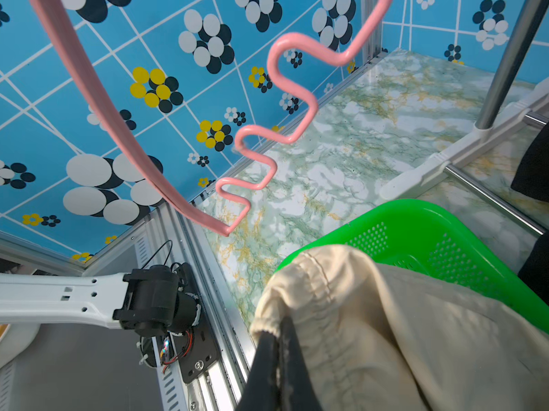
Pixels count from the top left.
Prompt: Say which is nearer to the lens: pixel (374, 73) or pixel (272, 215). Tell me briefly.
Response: Should be pixel (272, 215).

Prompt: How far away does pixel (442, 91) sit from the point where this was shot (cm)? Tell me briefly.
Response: Roughly 52.9 cm from the viewpoint.

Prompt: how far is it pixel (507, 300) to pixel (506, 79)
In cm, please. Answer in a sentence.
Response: I'd say 27.3 cm.

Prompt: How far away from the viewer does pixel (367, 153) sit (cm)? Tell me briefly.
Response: Estimated at 50.9 cm.

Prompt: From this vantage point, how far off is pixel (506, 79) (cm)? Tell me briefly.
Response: Approximately 31.6 cm.

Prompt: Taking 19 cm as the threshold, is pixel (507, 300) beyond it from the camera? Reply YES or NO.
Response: YES.

